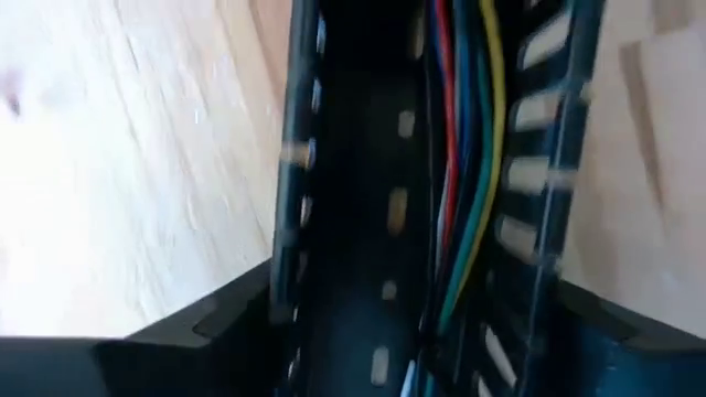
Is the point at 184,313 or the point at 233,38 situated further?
the point at 233,38

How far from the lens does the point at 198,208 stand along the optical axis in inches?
3.74

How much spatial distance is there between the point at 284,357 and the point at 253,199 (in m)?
0.040

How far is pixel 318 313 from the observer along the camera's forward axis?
0.296ft

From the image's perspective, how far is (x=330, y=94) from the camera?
0.278ft

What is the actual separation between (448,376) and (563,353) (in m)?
0.031

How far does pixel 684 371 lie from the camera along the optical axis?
1.84 inches

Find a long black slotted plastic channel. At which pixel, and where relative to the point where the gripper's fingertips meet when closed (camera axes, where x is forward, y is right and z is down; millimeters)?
(364,165), offset (-22, -8, -28)

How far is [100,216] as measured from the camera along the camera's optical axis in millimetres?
97

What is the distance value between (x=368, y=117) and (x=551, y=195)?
0.044 meters

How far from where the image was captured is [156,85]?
0.091 m

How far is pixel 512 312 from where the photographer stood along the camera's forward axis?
7.3 centimetres

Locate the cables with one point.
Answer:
[461, 210]

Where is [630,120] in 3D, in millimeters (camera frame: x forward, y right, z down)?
(83, 65, -19)

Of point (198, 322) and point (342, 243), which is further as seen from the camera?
point (342, 243)

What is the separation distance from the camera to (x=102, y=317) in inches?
4.00

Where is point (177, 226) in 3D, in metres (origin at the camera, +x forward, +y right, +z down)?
(0.096, -0.048, 0.007)

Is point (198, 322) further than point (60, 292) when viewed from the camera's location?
No

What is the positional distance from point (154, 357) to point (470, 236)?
2.68 inches
